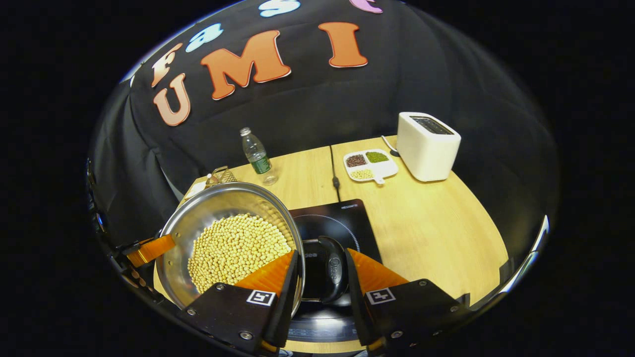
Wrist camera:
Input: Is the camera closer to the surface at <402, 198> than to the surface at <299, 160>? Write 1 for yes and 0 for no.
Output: 1
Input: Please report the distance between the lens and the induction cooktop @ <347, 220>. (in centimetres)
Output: ~30.1 cm.
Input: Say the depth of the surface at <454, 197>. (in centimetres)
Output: ~30.6 cm.
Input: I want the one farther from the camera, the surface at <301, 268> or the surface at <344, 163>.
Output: The surface at <344, 163>.
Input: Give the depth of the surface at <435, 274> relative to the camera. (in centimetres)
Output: ~18.9 cm.
